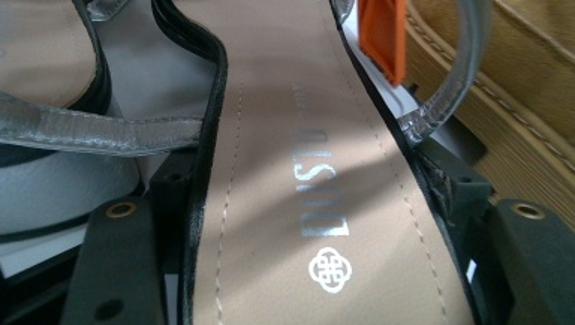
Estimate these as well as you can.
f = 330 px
Question: Quick check: how far is the tan-insoled sandal at (304, 111) from the boot at (536, 89)? [cm]
Answer: 11.2 cm

Question: I need to know: is the orange rack post at (382, 29) nearer the camera than the tan-insoled sandal at (304, 111) is? Answer yes or no.
Answer: no

Question: Need the farther of the boot at (536, 89) and the spot at (99, 177) from the camera.
Answer: the boot at (536, 89)

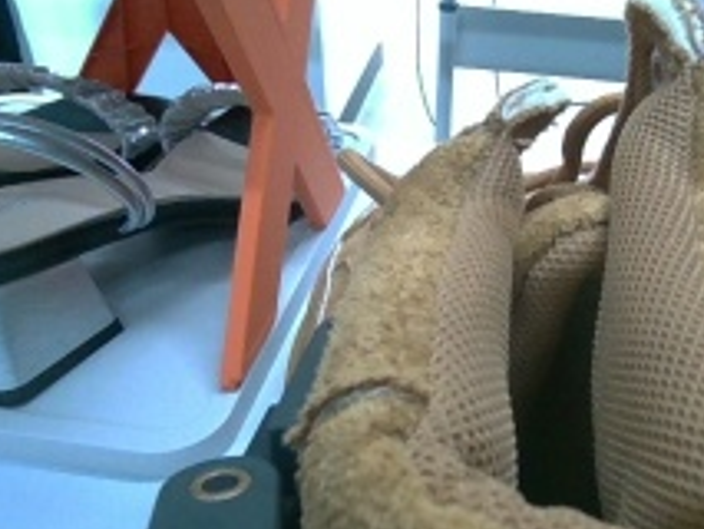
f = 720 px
Question: Quick check: how far is the spot at (262, 81) from the spot at (186, 490)? [cm]
Answer: 17.8 cm

Question: I need to know: is the padded collar at (665, 405) nearer the camera than the spot at (262, 81) is? Answer yes or no.
Answer: yes

Question: Need the farther of the spot at (345, 514) and the spot at (216, 71) from the camera.
Answer: the spot at (216, 71)

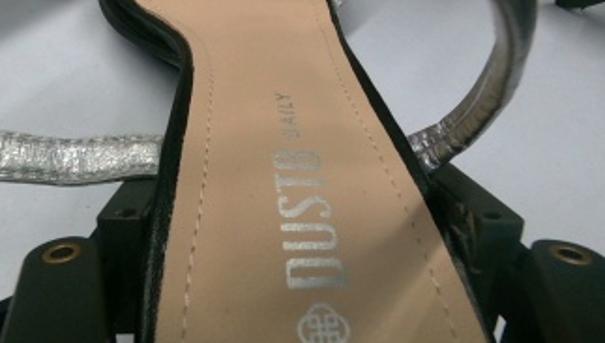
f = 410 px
Question: Quick check: how far is the insole at (309, 233) from the spot at (169, 193)? [cm]
Answer: 2.7 cm

Question: I need to know: is the spot at (70, 30) nearer the camera than the insole at (309, 233) is? Answer yes or no.
Answer: no

Question: Need the farther of the spot at (463, 162) and the spot at (281, 59) from the camera.
Answer: the spot at (463, 162)

